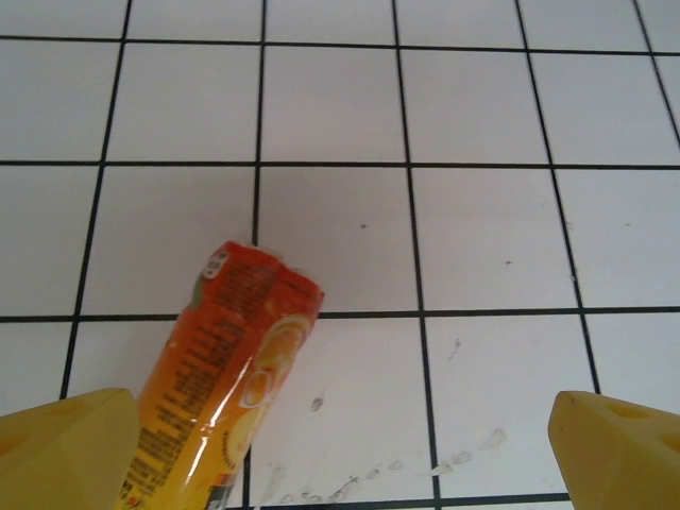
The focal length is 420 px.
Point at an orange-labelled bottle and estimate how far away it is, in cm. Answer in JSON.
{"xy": [234, 383], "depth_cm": 17.7}
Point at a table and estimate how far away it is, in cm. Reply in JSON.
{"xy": [478, 213], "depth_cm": 27.2}
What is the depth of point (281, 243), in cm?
25.8
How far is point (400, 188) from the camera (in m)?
0.275
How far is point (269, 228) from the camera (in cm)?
26.1
